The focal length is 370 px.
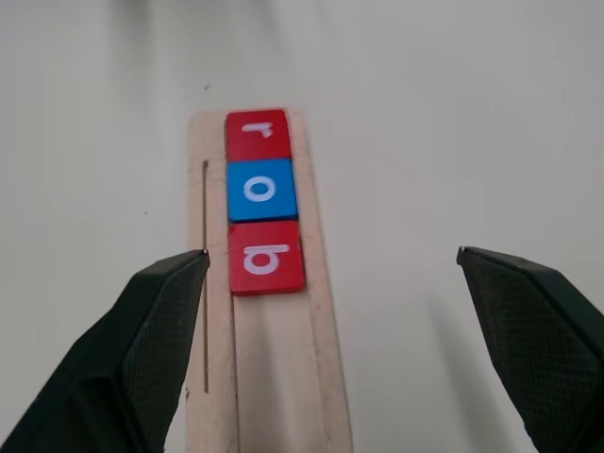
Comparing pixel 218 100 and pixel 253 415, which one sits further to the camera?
pixel 218 100

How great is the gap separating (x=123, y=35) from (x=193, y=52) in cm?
4.7

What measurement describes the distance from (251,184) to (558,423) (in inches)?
5.42

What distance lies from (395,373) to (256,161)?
4.40 inches

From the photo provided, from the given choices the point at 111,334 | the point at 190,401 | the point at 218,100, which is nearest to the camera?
the point at 111,334

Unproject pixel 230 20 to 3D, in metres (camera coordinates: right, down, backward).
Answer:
(-0.043, -0.133, -0.238)

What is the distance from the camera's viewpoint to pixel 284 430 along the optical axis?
0.450ft

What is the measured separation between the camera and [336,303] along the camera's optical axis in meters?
0.161

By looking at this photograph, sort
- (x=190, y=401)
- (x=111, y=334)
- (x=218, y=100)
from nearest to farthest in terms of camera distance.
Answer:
(x=111, y=334), (x=190, y=401), (x=218, y=100)

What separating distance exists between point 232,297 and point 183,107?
114 millimetres

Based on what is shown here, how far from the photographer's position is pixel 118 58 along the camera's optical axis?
8.69 inches

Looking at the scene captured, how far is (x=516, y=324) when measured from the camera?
0.256 feet

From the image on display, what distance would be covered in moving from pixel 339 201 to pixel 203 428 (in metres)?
0.113

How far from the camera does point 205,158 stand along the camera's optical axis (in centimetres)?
18.9

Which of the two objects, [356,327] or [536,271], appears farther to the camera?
[356,327]

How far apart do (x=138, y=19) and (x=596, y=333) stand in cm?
27.5

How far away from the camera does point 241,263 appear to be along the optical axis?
0.157 metres

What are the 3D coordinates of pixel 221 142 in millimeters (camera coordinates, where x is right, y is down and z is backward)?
(-39, -43, -192)

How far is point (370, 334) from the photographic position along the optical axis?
0.513 feet

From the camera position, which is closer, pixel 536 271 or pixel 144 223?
pixel 536 271

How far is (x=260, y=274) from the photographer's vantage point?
155 mm

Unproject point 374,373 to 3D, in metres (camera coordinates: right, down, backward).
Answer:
(0.031, 0.059, -0.150)

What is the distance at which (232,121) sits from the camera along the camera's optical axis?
0.188 m
